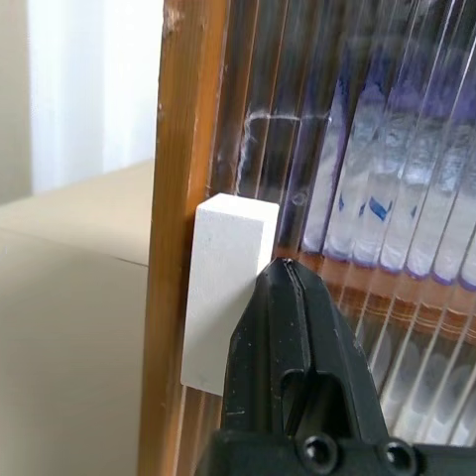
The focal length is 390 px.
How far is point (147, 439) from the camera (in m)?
0.129
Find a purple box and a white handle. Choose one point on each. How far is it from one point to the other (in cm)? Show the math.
Purple box: pixel (380, 189), depth ≈ 11.4 cm
White handle: pixel (226, 288), depth ≈ 10.2 cm
Gap across the image ≈ 5.1 cm
Depth gap = 11.4 - 10.2 = 1.2 cm
Straight-line distance = sqrt(gap across the image^2 + depth gap^2) = sqrt(5.1^2 + 1.2^2) = 5.2 cm
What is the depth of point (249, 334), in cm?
7.5
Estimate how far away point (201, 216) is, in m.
0.100
